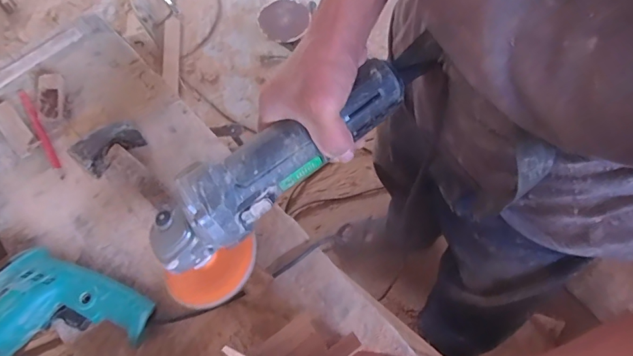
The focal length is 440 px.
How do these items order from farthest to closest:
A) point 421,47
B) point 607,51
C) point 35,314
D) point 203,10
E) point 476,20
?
point 203,10, point 35,314, point 421,47, point 476,20, point 607,51

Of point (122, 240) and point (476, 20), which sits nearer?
point (476, 20)

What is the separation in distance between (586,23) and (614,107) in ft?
0.18

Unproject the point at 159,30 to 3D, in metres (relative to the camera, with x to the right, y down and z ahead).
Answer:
(-0.562, -0.527, 1.581)

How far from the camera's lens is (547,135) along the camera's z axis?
32.5 centimetres

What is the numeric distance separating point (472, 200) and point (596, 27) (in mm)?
354

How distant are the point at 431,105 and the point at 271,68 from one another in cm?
115.1

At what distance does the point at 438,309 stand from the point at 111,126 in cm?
84.6

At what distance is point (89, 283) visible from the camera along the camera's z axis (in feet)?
1.69

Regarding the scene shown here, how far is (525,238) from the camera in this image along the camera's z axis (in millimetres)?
524

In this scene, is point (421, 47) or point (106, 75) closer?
point (421, 47)

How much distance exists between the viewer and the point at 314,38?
359 millimetres

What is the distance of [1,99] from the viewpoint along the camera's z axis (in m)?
0.67

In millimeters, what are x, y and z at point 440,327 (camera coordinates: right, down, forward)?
(301, 364, 1073)

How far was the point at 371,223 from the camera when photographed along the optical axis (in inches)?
48.64

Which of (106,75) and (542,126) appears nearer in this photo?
(542,126)

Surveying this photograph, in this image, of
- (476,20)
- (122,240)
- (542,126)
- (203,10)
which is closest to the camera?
(476,20)

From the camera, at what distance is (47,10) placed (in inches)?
66.13

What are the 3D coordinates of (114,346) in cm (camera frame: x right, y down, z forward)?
(-24.3, 20.3, 53.0)

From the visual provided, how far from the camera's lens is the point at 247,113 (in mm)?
1500

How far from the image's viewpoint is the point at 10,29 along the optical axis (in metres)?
1.62

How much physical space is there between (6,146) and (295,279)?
18.19 inches

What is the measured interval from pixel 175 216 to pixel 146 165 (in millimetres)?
269
